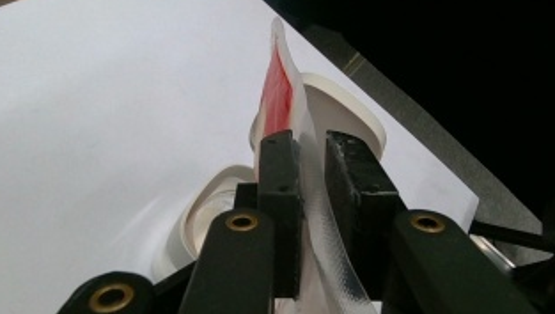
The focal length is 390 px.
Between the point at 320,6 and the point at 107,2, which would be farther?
the point at 320,6

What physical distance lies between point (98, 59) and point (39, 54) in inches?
1.88

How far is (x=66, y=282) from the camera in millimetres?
267

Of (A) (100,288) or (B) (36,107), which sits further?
(B) (36,107)

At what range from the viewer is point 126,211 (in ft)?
1.005

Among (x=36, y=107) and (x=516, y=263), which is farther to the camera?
(x=516, y=263)

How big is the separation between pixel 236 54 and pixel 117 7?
13.1cm

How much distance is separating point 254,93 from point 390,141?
0.581 ft

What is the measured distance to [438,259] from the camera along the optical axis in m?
0.063

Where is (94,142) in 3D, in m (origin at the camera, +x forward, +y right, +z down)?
(0.321, -0.154, -0.012)

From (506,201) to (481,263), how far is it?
1632 millimetres

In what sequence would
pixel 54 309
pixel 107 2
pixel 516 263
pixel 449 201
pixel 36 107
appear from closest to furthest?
pixel 54 309, pixel 36 107, pixel 107 2, pixel 449 201, pixel 516 263

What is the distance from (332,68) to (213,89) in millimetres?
172

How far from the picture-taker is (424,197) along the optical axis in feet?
1.473

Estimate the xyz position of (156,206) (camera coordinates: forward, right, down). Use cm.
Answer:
(31.9, -10.1, 4.1)

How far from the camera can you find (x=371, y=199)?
7.8cm

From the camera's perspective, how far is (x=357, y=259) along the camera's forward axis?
0.081m

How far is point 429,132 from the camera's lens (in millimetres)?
1443

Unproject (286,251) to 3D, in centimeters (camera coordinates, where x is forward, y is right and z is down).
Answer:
(8.1, 0.2, 2.0)

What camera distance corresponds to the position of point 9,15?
1.119 ft

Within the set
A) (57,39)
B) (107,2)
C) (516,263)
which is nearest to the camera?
(57,39)

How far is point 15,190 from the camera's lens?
279mm

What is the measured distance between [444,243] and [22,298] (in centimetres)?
28.4
